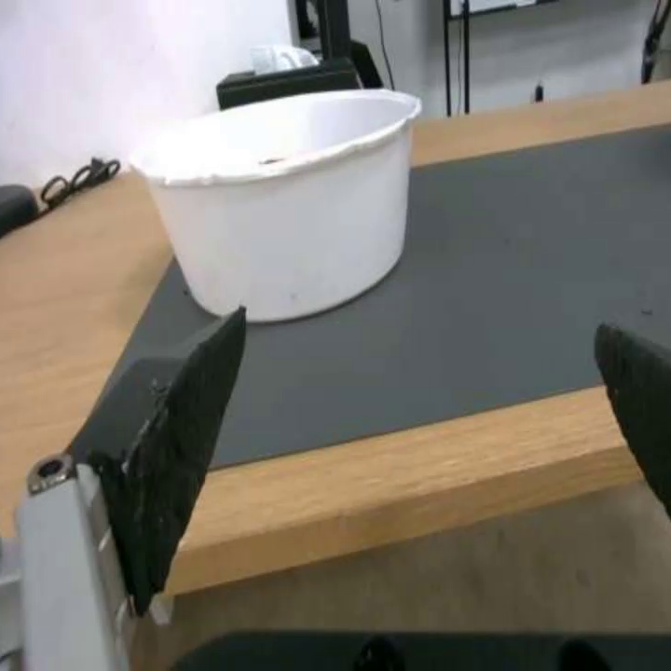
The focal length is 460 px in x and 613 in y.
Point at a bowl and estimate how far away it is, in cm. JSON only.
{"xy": [282, 204], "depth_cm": 28.2}
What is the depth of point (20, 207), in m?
0.586
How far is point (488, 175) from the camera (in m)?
0.528
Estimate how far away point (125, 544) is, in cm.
7.7
